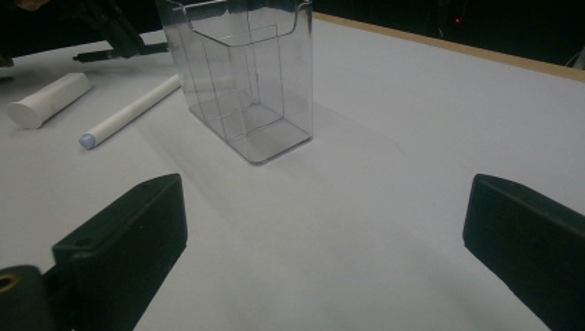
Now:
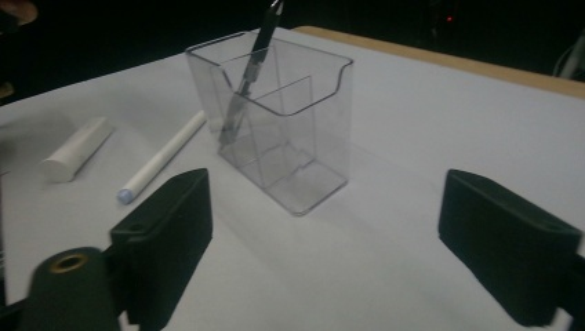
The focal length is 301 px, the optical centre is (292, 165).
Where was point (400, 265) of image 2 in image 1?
[349, 212]
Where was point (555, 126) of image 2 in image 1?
[534, 100]
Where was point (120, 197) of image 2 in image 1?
[83, 141]
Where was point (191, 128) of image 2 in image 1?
[166, 87]
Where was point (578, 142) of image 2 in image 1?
[554, 115]
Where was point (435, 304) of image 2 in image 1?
[376, 247]
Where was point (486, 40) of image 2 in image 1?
[494, 42]
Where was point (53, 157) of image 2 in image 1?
[22, 102]
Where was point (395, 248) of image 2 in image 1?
[347, 198]
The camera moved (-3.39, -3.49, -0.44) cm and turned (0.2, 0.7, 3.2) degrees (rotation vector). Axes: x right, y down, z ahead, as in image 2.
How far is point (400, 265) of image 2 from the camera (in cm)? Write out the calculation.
Same point in image 1: (349, 212)
Lens distortion: small
With the camera's turn undone = (349, 212) rotated by (-0.2, -0.7, -3.2) degrees = (348, 210)
Disparity in y = 210 - 265 = -55 px
Pixels from centre = 210 - 165 = 45 px
Depth = (focal length · move down - pixels from centre · move ahead) / disparity = (301 · (-3.49) - 45 · (-0.44)) / (-55) = (-1050.49 - (-19.8)) / (-55) = -1030.69 / (-55) = 18.7 cm
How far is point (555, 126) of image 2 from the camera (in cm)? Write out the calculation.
Same point in image 1: (534, 100)
Lens distortion: small
With the camera's turn undone = (534, 100) rotated by (-0.2, -0.7, -3.2) degrees = (524, 89)
Disparity in y = 89 - 126 = -37 px
Pixels from centre = 89 - 165 = -76 px
Depth = (focal length · move down - pixels from centre · move ahead) / disparity = (301 · (-3.49) - (-76) · (-0.44)) / (-37) = (-1050.49 - 33.44) / (-37) = -1083.93 / (-37) = 29.3 cm
